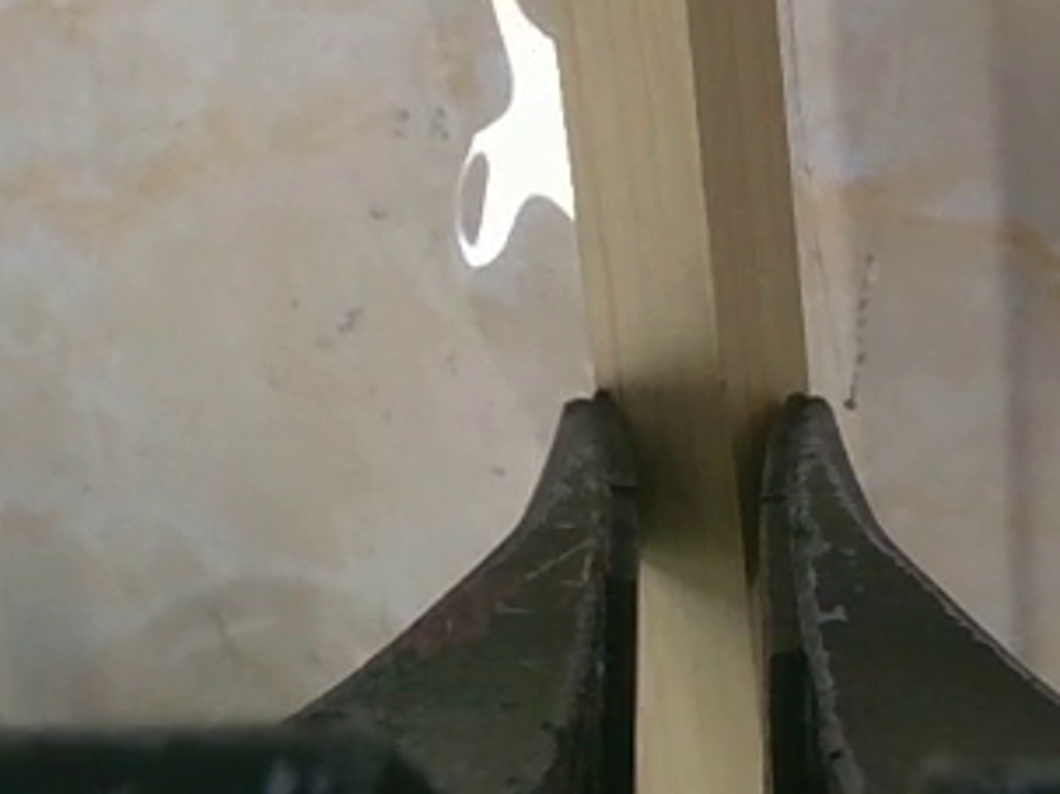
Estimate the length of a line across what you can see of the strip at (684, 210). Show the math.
True span ≈ 1.9 cm
Edges: (575, 222), (791, 200)
Span in pixels = √((791 - 575)² + (222 - 200)²) = 217 px
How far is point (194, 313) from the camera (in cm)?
25.1
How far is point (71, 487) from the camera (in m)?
0.276
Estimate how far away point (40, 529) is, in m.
0.283
